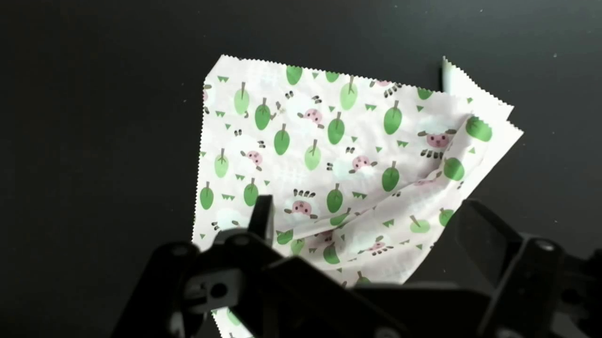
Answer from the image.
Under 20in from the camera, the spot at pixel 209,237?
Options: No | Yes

Yes

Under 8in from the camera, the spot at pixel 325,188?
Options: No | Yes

No

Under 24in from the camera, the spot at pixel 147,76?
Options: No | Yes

Yes

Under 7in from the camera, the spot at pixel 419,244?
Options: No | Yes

No

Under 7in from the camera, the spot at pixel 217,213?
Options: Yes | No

No

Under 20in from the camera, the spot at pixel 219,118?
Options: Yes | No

Yes

